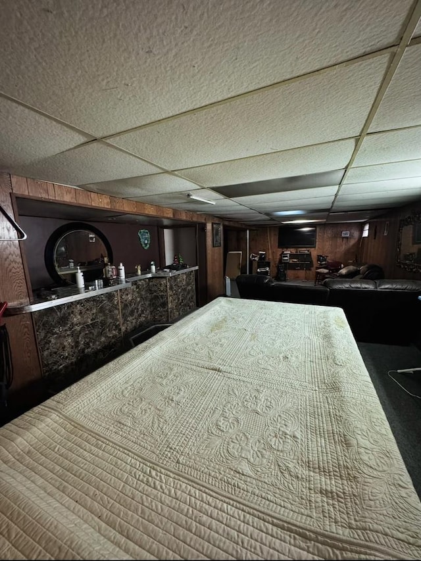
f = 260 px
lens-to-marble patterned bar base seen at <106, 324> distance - 2.28m
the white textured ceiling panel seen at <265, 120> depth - 1.05m
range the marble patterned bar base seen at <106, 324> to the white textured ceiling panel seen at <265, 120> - 1.96m
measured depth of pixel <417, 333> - 2.35m
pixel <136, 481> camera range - 0.81m
